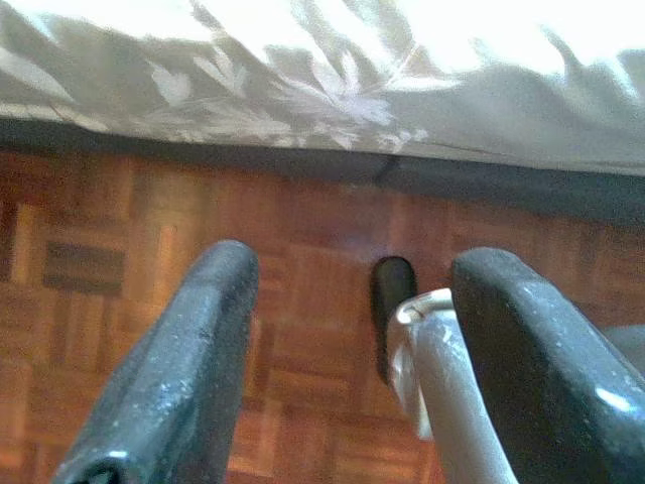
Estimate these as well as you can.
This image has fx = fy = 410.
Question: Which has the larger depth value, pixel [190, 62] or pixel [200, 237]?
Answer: pixel [200, 237]

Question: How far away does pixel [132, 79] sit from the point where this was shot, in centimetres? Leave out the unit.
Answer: 27.6

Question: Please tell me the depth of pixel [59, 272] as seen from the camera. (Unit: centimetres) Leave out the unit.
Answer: 69.3

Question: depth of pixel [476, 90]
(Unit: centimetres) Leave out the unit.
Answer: 24.4

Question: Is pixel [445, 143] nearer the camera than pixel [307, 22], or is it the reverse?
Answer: pixel [307, 22]

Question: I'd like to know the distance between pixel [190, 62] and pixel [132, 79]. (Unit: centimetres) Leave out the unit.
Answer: 5.2

